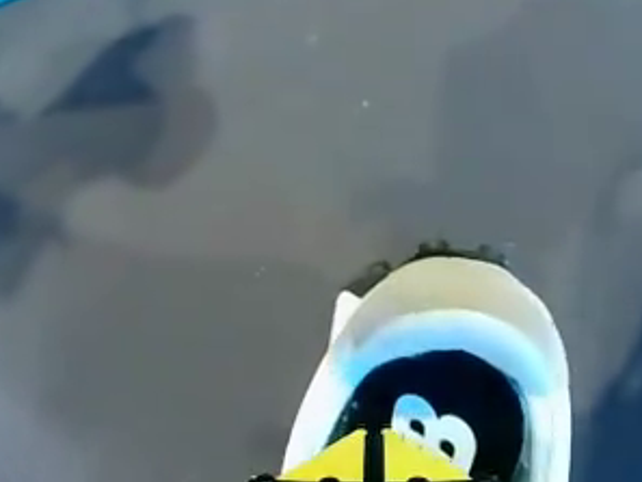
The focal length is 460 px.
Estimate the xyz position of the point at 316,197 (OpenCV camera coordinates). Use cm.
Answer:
(-0.2, -2.2, 22.8)

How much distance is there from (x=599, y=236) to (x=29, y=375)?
1.126 feet

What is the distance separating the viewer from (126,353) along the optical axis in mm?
230

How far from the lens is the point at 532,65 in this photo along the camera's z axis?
0.224 metres

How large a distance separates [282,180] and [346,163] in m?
0.034

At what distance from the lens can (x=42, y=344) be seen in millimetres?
242

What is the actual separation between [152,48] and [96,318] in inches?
6.90

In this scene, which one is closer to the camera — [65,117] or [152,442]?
[152,442]

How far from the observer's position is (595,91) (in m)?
0.214

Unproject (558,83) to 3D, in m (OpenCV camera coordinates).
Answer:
(0.130, -0.091, 0.219)

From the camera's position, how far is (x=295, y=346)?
0.703 feet

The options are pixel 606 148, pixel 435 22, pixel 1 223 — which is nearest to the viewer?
pixel 606 148

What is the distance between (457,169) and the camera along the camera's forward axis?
219 millimetres

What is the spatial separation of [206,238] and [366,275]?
0.086m

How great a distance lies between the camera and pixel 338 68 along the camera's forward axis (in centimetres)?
24.3

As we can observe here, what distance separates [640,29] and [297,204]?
0.808 ft

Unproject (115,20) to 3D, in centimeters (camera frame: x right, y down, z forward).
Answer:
(-15.7, -16.4, 28.7)

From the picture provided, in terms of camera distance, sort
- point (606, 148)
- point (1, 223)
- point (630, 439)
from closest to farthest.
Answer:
point (630, 439) → point (606, 148) → point (1, 223)

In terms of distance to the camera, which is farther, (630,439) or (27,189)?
(27,189)

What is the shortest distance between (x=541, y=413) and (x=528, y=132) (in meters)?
0.158

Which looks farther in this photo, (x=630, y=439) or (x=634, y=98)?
(x=634, y=98)

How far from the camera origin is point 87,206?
254mm

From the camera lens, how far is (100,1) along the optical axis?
11.72 inches
